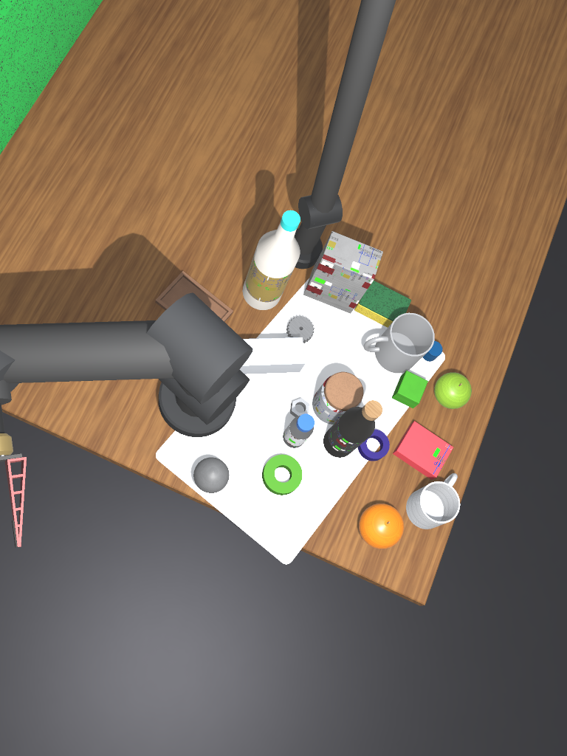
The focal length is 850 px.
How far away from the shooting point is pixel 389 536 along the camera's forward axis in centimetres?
147.9

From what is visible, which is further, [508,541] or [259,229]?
[508,541]

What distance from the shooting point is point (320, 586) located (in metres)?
2.387

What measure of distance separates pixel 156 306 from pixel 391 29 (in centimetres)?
86.7

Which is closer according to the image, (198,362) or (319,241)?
(198,362)

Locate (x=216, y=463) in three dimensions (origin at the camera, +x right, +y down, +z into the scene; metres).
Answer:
(-0.116, 0.149, 1.474)

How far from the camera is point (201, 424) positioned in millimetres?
1513

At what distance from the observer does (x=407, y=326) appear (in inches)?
64.49

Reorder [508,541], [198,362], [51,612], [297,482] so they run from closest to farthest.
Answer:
[198,362]
[297,482]
[51,612]
[508,541]

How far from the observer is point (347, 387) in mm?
1513

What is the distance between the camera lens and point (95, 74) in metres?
1.731

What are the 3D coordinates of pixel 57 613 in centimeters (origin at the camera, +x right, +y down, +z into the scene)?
(-59.7, 62.3, 223.9)

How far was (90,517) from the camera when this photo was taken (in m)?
2.329

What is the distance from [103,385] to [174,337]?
0.440 metres

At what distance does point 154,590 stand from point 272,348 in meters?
1.028

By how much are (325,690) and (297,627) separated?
183 millimetres

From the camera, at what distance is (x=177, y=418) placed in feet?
4.950
